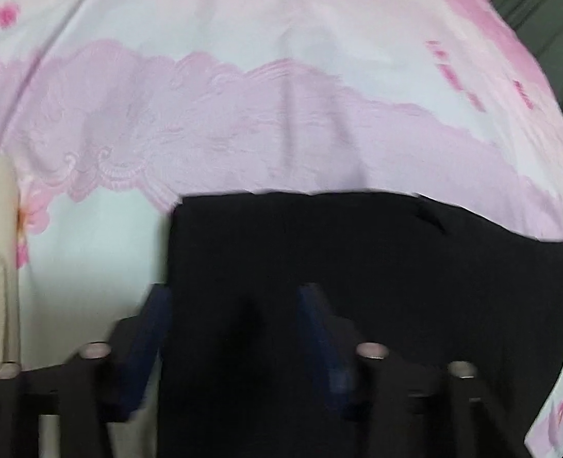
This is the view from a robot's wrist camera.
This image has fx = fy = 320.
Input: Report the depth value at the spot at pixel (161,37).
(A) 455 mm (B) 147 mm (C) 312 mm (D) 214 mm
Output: D
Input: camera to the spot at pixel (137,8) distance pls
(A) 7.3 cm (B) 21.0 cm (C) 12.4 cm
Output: B
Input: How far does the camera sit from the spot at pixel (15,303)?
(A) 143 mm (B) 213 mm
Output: A
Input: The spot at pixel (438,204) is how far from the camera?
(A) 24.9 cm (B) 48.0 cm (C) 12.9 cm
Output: A
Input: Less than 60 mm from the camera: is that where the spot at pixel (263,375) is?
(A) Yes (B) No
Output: B
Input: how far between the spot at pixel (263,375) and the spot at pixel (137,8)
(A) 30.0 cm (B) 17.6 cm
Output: A
